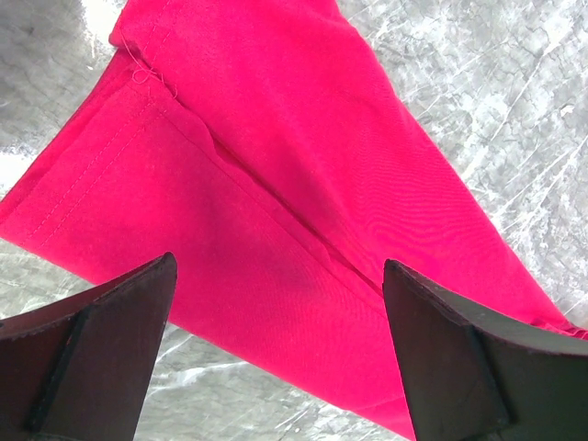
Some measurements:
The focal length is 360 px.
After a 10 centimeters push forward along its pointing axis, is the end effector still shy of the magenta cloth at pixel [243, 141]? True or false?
False.
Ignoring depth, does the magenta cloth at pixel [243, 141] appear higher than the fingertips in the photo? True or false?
True.
